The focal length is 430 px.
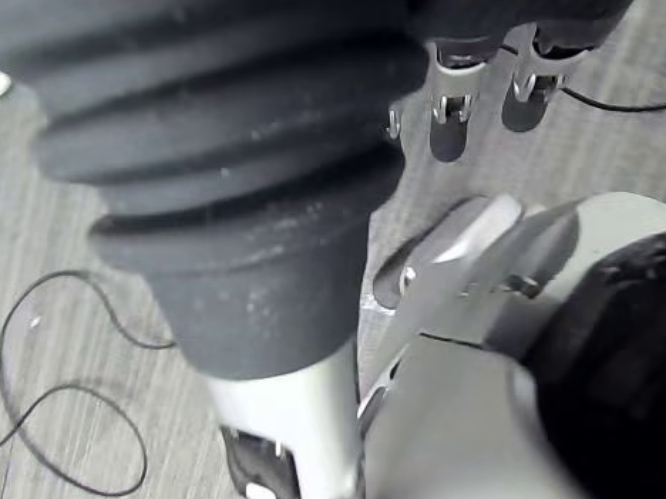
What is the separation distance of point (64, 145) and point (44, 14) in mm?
14

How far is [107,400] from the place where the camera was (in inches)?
26.81

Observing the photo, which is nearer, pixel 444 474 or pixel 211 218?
pixel 211 218

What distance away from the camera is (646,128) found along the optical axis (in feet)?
1.795

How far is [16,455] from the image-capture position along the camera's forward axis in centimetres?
68.9

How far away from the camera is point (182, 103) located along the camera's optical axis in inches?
1.82

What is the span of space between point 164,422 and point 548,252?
2.296 feet

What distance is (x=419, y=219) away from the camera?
556 mm

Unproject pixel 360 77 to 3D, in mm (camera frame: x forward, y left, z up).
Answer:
(52, -3, 21)

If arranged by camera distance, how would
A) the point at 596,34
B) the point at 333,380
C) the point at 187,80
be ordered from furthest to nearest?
1. the point at 596,34
2. the point at 333,380
3. the point at 187,80

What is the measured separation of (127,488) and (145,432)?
0.105 m

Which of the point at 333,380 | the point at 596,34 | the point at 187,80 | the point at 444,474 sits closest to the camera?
the point at 187,80

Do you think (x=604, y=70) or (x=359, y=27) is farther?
(x=604, y=70)

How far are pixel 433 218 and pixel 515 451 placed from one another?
0.485 m

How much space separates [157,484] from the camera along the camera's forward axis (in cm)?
69.7

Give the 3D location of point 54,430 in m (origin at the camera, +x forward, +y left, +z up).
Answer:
(0.686, 0.461, -0.300)

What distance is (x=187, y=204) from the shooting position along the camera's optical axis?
0.052 meters

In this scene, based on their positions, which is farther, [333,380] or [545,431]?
[545,431]

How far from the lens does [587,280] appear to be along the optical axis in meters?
0.133

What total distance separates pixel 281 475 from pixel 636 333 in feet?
0.318

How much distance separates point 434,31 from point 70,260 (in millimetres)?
716

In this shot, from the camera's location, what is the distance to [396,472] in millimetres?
102

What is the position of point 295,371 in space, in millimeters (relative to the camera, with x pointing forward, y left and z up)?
(64, 6, -18)
